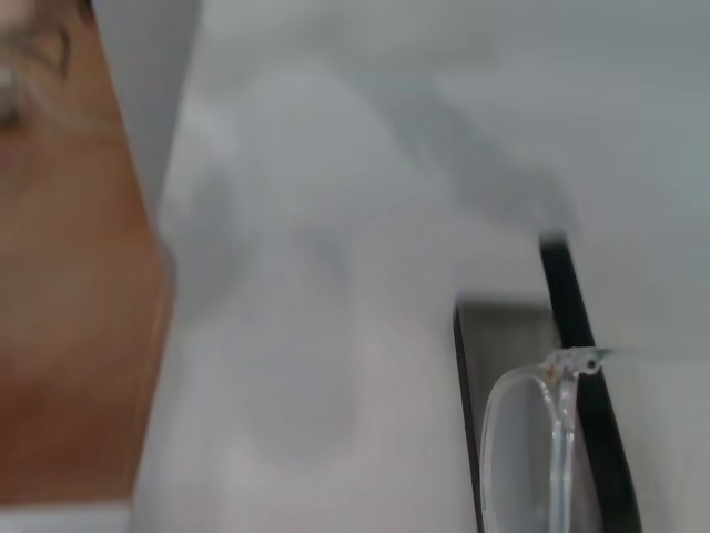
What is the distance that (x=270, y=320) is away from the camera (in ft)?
1.46

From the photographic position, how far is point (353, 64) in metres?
0.62

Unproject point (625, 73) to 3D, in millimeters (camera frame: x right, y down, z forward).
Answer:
(261, -193, 673)

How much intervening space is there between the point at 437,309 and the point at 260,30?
0.34 meters

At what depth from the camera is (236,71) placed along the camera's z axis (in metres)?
0.60

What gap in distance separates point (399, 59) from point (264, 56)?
125mm

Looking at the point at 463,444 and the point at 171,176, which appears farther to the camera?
the point at 171,176

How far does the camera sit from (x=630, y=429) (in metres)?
0.42

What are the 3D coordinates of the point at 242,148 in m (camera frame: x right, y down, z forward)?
(-0.096, -0.096, 0.539)

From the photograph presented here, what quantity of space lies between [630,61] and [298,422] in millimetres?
520

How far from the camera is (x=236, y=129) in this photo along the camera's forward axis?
0.55 metres

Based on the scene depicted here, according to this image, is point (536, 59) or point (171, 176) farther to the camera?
point (536, 59)

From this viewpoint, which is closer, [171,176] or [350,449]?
[350,449]

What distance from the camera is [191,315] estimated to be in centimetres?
43.9

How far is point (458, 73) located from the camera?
0.63 meters

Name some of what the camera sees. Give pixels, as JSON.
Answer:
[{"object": "open case", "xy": [555, 366]}, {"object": "glasses", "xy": [533, 444]}]

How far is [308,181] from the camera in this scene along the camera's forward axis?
526 mm

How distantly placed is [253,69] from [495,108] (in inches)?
8.61
